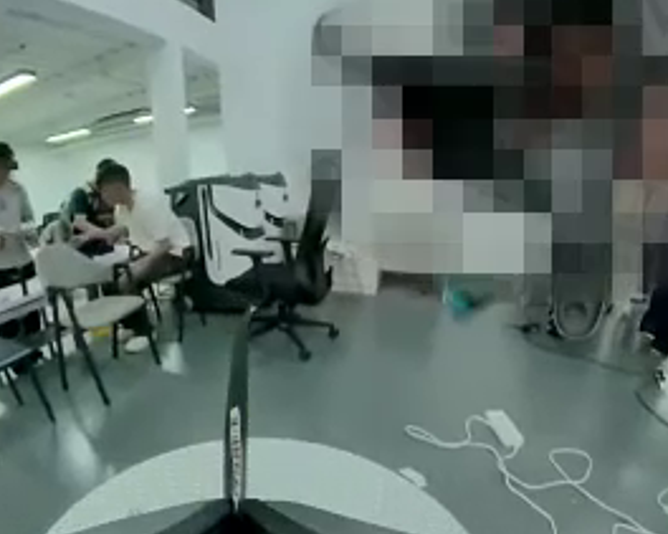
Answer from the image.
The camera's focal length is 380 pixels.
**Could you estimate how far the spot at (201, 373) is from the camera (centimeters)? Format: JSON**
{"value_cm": 222.2}

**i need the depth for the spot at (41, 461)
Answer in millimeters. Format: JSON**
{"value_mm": 1279}

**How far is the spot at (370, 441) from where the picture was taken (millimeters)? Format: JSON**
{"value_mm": 1659}

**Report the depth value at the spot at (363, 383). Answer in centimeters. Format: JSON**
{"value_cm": 217.3}

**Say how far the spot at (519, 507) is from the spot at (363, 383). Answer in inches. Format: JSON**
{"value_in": 42.6}

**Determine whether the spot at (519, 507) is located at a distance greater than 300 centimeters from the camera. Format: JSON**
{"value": false}

